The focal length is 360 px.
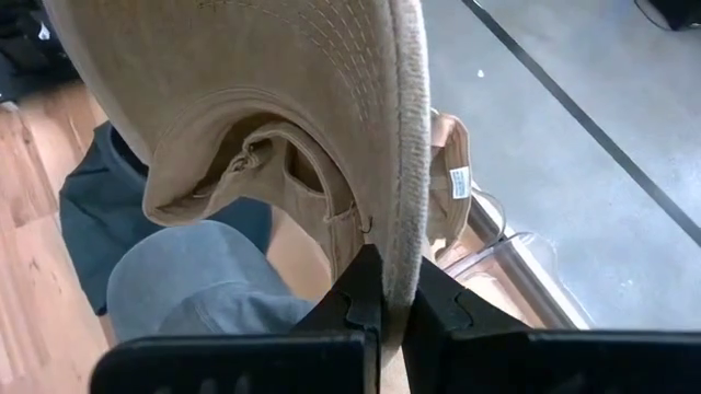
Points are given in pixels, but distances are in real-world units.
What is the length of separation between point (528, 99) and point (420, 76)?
6.130 ft

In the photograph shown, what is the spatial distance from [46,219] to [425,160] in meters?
0.489

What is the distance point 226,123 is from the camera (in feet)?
0.495

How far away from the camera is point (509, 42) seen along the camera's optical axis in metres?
1.841

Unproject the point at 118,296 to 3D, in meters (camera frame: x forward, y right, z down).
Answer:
(0.341, -0.231, 0.096)

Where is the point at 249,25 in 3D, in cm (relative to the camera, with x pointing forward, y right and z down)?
(11.6, -3.5, -5.7)

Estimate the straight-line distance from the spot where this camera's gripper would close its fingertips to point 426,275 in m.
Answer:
0.029

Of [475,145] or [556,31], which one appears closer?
[475,145]

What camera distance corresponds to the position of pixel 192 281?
1.100 ft

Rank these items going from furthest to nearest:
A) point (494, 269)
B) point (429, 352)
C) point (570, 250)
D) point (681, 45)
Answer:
1. point (681, 45)
2. point (570, 250)
3. point (494, 269)
4. point (429, 352)

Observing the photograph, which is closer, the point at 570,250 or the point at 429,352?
the point at 429,352

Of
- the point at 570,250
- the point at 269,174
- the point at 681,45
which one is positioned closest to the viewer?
the point at 269,174

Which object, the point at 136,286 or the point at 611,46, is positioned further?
the point at 611,46

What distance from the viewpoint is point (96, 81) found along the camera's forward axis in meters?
0.137

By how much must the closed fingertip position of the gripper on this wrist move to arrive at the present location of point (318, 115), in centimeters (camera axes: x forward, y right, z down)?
(1.0, -2.3, -4.6)

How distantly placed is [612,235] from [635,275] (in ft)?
0.546

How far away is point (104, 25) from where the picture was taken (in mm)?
125

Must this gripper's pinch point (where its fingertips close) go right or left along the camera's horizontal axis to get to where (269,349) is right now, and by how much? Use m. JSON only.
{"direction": "left", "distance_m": 0.019}

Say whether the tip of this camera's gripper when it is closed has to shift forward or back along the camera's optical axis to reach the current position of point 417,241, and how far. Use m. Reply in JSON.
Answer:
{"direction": "back", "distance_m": 0.038}

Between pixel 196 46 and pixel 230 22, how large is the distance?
19 mm

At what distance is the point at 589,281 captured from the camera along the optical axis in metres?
1.339

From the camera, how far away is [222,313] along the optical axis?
0.321 meters

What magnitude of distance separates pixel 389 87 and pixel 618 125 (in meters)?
2.068

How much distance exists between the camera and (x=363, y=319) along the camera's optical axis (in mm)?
62

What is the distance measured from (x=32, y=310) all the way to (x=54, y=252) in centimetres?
6.1

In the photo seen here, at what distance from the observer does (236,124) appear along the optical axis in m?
0.153

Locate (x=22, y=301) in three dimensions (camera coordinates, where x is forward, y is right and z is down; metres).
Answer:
(0.359, -0.342, 0.106)
